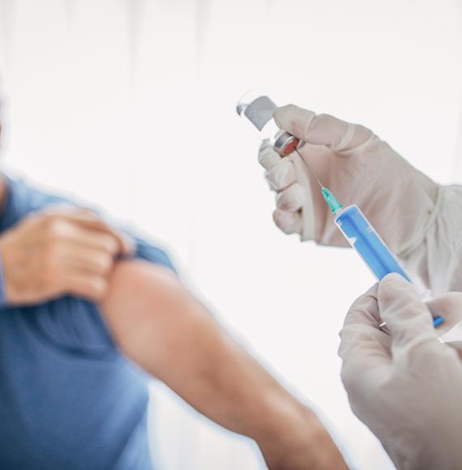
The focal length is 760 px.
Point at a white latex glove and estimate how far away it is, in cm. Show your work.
Position in the image: (347, 181)
Opposite edges: (263, 147), (429, 218)
Span in pixels = √((429 - 263)² + (218 - 147)²) = 181 px
True span ≈ 11.0 cm
Depth = focal length · true span / span in pixels = 760 · 11.0 / 181 = 46.2 cm
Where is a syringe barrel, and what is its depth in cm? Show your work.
Position in the image: (367, 242)
Opposite edges: (340, 209), (409, 281)
Span in pixels = √((409 - 340)² + (281 - 209)²) = 100 px
True span ≈ 5.2 cm
Depth = focal length · true span / span in pixels = 760 · 5.2 / 100 = 39.5 cm
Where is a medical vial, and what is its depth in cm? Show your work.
Position in the image: (266, 122)
Opposite edges: (244, 95), (291, 152)
Span in pixels = √((291 - 244)² + (152 - 95)²) = 74 px
True span ≈ 4.2 cm
Depth = focal length · true span / span in pixels = 760 · 4.2 / 74 = 43.1 cm
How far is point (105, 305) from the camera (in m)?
0.392
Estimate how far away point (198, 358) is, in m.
0.386
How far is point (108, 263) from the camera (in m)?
0.393
